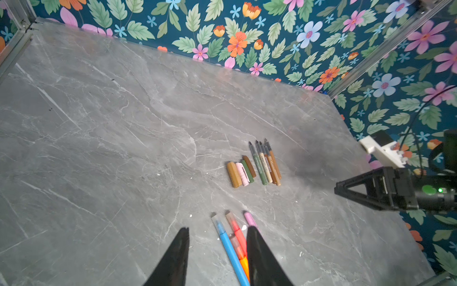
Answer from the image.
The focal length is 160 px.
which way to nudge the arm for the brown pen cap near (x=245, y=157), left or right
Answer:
right
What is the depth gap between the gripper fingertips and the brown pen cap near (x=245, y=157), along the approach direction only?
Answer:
0.306 m
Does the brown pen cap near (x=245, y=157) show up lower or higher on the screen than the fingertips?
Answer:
higher
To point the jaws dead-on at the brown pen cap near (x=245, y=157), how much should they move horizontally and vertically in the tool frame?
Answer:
right: 0.074 m; down: 0.132 m
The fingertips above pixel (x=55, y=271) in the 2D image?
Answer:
yes
